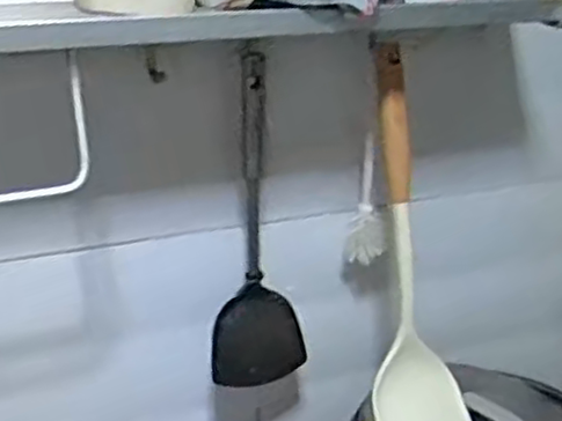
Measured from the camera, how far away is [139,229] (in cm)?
73.1

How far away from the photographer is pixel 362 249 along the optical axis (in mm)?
796

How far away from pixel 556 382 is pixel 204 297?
22.27 inches

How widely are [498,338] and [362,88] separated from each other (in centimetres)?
56.0

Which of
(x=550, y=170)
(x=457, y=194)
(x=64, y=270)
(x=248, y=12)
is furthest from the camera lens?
(x=457, y=194)

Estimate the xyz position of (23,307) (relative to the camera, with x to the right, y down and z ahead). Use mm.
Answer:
(-233, 88, 727)

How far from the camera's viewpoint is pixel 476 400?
0.75 meters

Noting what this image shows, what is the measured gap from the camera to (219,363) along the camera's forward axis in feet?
2.45

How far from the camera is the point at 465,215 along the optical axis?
3.673 feet

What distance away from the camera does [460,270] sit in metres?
1.16

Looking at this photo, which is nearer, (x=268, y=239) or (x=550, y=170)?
(x=268, y=239)

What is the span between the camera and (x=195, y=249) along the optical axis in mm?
760

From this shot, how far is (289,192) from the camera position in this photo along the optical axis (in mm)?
822

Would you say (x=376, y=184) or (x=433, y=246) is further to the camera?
(x=433, y=246)

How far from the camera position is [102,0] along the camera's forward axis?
560 millimetres

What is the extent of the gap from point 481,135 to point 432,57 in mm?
119

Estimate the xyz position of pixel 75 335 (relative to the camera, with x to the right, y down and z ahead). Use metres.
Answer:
(-0.191, 0.117, 0.746)

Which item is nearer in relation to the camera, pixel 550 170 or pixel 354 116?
pixel 354 116

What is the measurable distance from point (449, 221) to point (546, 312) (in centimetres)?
18.8

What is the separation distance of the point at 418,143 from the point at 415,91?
84 millimetres

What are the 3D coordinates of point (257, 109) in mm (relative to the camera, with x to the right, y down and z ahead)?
(-20, -86, 672)

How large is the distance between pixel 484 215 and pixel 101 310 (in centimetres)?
57.4

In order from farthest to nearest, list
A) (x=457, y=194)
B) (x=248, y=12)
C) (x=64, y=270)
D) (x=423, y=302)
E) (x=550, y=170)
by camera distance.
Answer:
1. (x=423, y=302)
2. (x=457, y=194)
3. (x=550, y=170)
4. (x=64, y=270)
5. (x=248, y=12)
